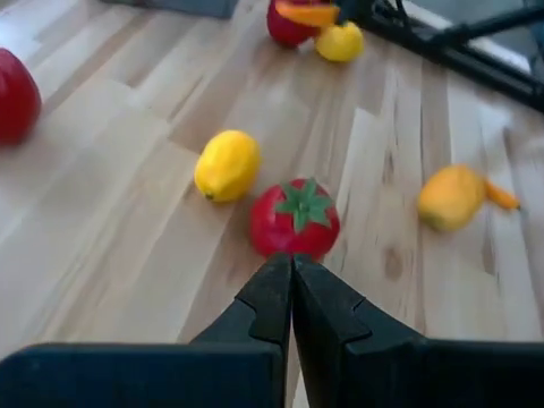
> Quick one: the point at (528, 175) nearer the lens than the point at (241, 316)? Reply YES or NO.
NO
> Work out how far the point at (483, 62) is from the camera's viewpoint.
60 cm
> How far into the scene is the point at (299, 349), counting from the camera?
9 cm
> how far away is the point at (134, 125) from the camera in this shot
33 cm
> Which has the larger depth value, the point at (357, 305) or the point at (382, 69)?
The point at (382, 69)
